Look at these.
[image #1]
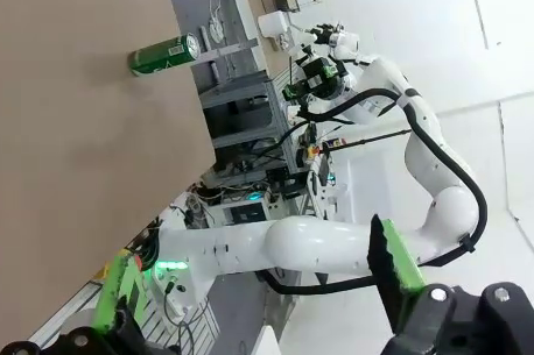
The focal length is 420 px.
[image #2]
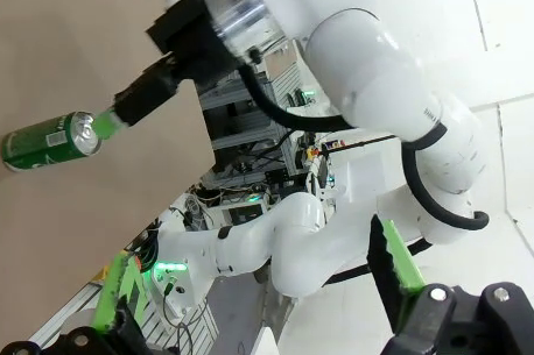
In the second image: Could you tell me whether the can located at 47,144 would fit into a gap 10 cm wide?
Yes
